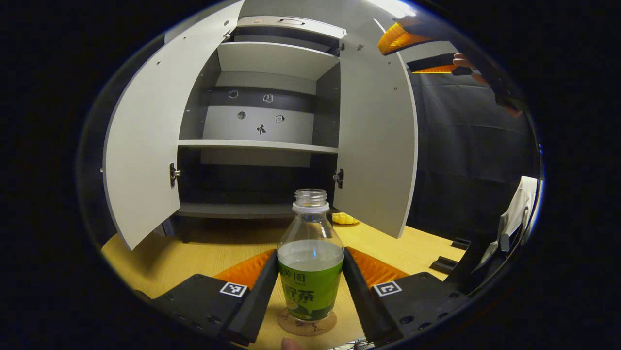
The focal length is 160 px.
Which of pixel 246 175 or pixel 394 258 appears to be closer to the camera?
pixel 394 258

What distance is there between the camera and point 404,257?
33.5cm

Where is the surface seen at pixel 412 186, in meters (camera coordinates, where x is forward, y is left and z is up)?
(0.235, -0.184, -0.020)

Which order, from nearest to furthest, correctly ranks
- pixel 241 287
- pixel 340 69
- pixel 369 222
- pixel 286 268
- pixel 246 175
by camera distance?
pixel 241 287 → pixel 286 268 → pixel 369 222 → pixel 340 69 → pixel 246 175

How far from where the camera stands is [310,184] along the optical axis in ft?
2.085

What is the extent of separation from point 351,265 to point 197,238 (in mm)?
470

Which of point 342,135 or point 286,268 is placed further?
point 342,135

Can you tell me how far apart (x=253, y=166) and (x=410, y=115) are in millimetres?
566

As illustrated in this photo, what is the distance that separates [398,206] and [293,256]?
232 mm

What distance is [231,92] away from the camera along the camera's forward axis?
1.743 feet

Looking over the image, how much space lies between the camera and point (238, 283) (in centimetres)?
7.5

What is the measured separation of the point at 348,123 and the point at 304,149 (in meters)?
0.151

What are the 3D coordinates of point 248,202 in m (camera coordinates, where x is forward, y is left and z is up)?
(0.439, 0.187, -0.091)

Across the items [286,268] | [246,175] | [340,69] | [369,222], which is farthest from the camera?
[246,175]

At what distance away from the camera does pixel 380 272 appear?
0.085m

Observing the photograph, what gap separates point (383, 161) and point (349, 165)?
0.118 metres

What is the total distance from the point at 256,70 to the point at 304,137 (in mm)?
461

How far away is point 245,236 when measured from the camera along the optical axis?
16.87 inches

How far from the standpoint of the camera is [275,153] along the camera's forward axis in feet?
2.048

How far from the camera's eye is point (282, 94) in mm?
623

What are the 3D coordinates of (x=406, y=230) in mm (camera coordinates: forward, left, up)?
(504, -391, -245)

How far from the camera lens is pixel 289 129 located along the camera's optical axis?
2.189ft

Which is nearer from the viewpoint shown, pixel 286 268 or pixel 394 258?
pixel 286 268
